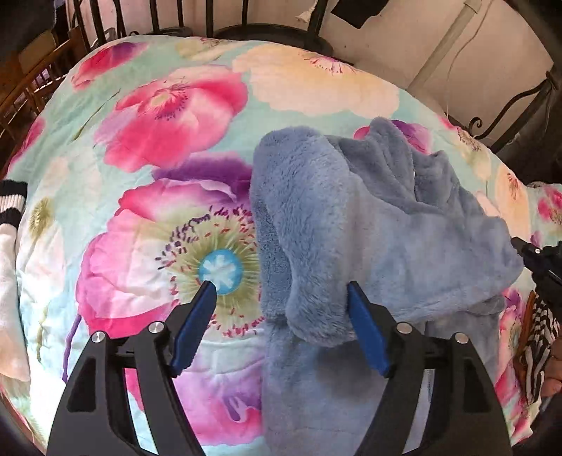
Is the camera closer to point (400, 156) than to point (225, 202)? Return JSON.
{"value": false}

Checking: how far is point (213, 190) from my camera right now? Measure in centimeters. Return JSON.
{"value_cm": 16.5}

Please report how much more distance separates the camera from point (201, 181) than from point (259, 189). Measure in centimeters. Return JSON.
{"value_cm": 2.9}

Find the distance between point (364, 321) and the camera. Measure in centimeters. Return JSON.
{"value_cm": 8.3}

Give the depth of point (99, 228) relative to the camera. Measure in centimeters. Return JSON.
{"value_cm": 13.1}

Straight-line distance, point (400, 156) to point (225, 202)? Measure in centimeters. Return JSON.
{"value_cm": 17.9}

